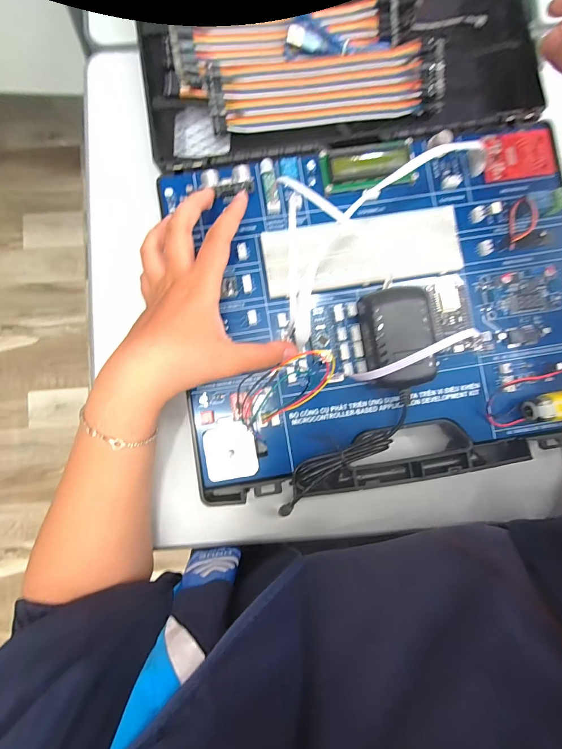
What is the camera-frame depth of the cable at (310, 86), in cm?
32.1
